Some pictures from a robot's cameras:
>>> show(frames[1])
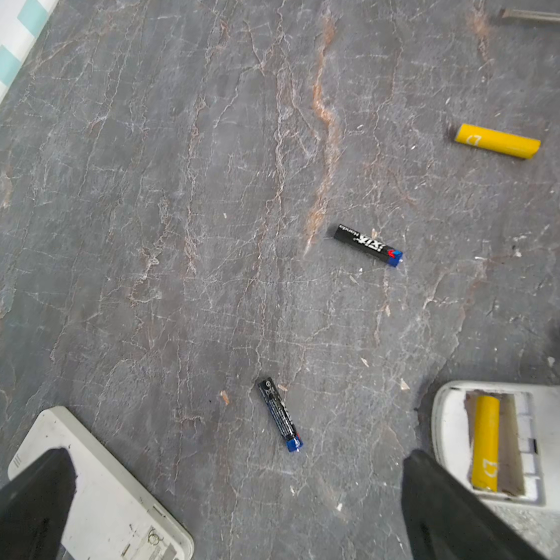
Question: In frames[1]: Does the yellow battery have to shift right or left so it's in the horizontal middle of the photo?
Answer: left

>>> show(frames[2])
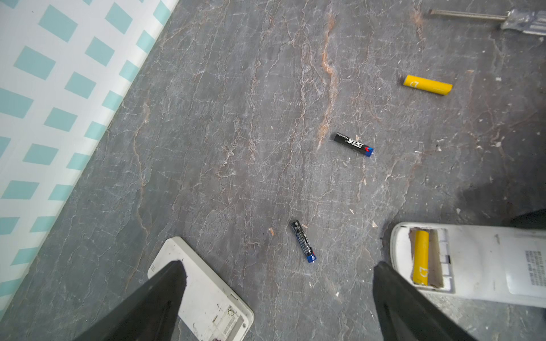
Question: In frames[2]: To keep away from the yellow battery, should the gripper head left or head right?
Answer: left

